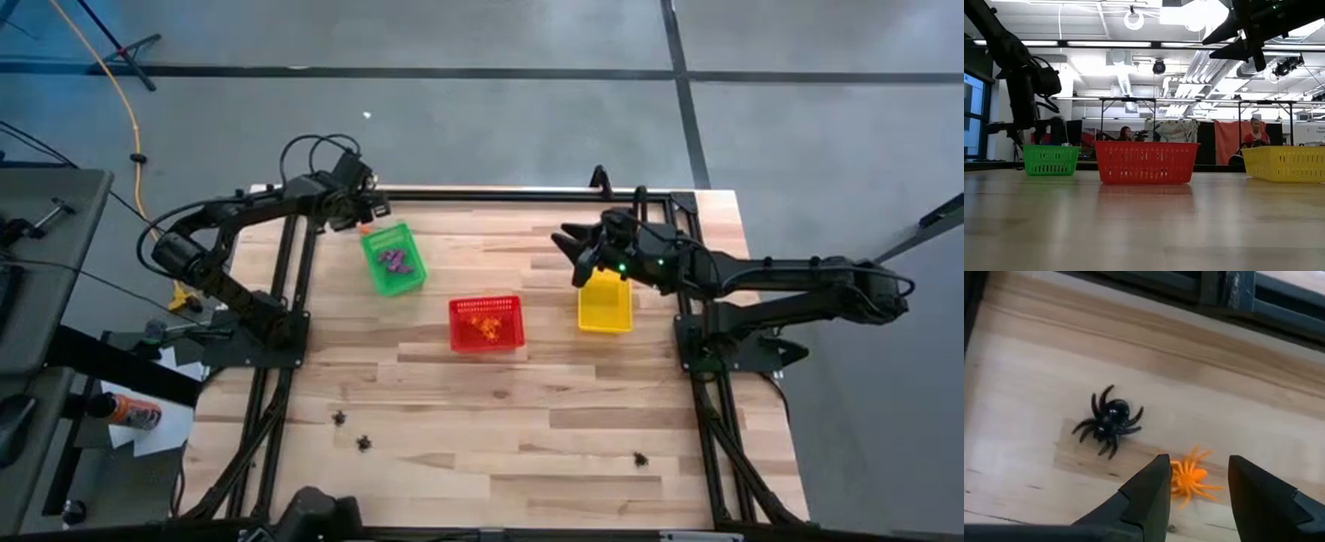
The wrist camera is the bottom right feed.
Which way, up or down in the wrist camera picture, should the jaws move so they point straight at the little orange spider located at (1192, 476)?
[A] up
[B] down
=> B
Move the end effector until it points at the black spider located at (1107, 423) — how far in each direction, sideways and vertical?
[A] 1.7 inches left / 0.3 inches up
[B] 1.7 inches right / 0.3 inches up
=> A
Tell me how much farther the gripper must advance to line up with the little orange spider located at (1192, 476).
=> 1.1 inches
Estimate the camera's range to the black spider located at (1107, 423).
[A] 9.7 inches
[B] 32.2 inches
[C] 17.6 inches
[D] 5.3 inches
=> D
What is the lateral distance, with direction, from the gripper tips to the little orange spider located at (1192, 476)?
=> 0.1 inches left
